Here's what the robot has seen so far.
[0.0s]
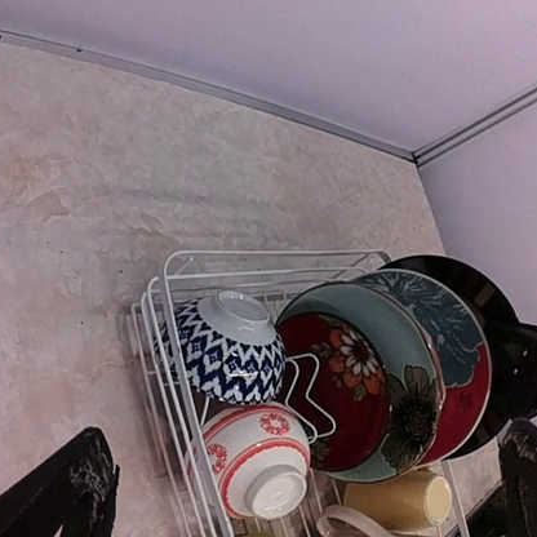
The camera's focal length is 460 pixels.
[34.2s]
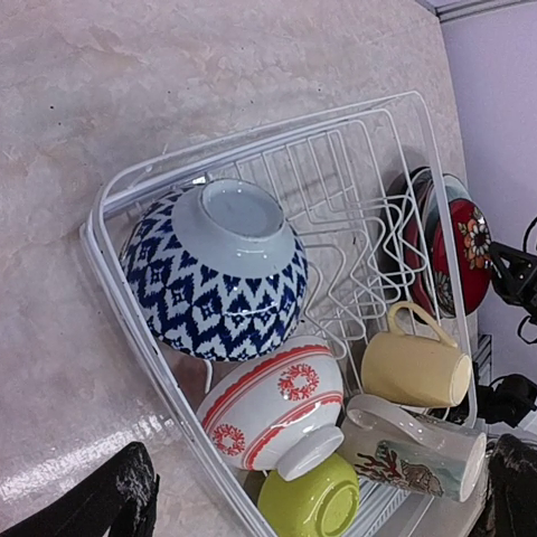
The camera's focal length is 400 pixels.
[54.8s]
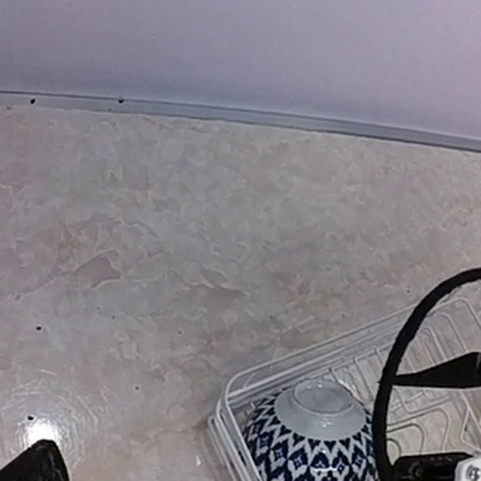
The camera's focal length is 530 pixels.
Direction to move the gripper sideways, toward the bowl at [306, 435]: right.
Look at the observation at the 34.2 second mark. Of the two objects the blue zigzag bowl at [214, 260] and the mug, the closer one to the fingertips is the blue zigzag bowl.
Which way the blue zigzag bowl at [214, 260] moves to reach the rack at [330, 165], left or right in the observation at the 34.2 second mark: right.
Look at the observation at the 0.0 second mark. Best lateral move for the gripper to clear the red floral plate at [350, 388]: left.
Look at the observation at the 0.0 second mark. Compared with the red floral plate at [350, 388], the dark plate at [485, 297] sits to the right in the photo.
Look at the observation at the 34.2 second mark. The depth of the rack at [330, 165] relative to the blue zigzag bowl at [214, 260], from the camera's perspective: farther.
